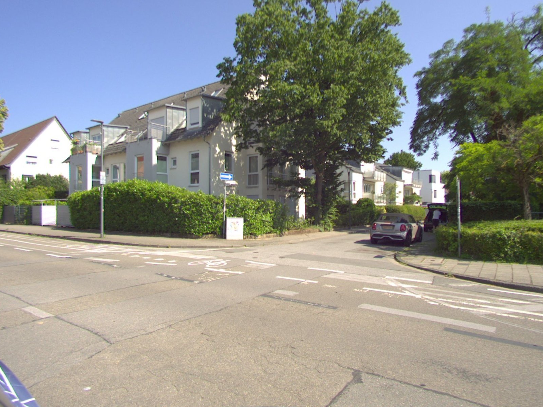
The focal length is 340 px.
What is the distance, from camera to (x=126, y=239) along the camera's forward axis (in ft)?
54.7

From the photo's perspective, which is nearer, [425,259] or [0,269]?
[0,269]

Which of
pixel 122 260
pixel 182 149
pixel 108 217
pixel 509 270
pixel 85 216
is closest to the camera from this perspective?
pixel 509 270

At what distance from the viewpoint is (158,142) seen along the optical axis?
24.4 m

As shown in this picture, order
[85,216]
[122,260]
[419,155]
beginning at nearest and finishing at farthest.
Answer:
[122,260]
[85,216]
[419,155]

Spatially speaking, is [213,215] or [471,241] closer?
[471,241]

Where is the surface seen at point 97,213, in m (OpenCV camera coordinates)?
(-10.58, 0.61, 20.58)

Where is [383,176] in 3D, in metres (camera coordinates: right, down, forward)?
(15.49, -3.67, 46.95)

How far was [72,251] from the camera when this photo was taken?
12.4m

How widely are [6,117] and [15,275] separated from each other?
174 ft

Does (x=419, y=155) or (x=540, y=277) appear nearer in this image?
(x=540, y=277)

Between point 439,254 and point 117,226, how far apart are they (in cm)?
1680

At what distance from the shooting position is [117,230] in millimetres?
19918

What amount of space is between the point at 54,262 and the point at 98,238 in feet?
26.4

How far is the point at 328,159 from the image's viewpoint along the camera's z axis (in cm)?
2244

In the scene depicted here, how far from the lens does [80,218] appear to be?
2209 centimetres

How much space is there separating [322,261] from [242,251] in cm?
340

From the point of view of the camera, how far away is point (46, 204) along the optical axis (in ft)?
95.5

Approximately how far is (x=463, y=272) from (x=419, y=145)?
67.9 feet

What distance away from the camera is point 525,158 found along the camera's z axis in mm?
10127

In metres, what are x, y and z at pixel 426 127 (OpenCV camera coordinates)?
(12.32, -5.86, 26.94)

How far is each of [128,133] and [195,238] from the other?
19785 millimetres

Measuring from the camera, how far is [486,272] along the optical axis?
8142 millimetres
